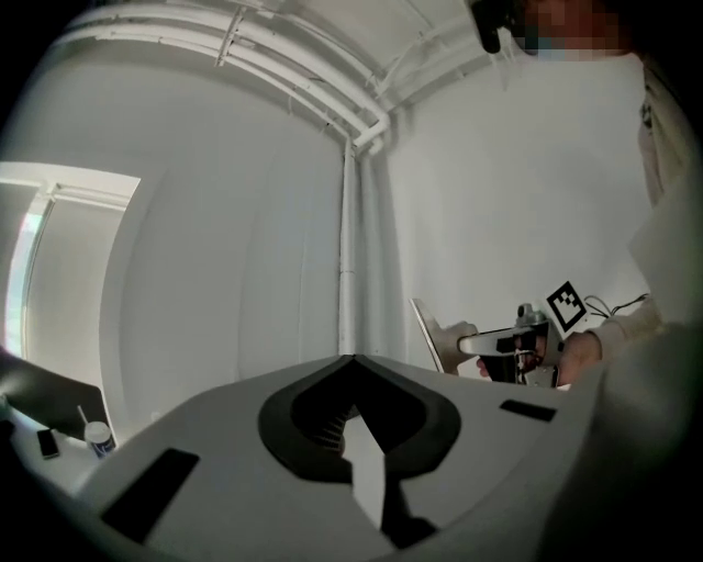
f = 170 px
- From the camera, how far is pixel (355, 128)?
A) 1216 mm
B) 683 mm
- A) 1216 mm
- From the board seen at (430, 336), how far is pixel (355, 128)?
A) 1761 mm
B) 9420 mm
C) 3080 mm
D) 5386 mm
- A) 1761 mm
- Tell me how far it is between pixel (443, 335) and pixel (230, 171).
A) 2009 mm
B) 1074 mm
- B) 1074 mm
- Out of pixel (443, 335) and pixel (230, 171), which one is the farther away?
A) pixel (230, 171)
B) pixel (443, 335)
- A) pixel (230, 171)
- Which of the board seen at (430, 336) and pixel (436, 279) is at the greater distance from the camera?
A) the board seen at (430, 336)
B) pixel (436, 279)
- B) pixel (436, 279)
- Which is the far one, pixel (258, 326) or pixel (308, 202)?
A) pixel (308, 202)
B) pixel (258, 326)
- A) pixel (308, 202)
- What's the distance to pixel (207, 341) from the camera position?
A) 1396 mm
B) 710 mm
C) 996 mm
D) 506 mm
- D) 506 mm
